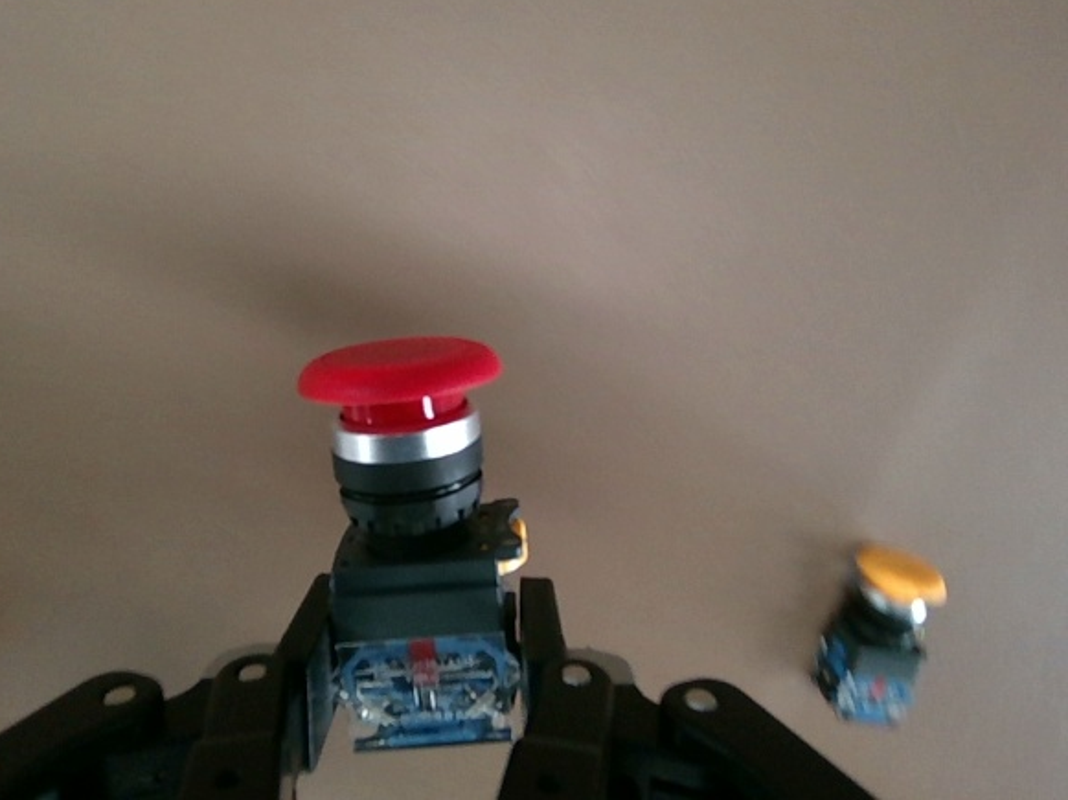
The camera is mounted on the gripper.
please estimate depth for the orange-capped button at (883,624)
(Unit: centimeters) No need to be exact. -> 34
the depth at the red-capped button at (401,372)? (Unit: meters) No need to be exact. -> 0.13
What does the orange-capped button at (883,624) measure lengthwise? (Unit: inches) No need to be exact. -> 3
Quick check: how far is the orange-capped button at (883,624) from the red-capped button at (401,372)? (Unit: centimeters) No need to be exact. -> 31
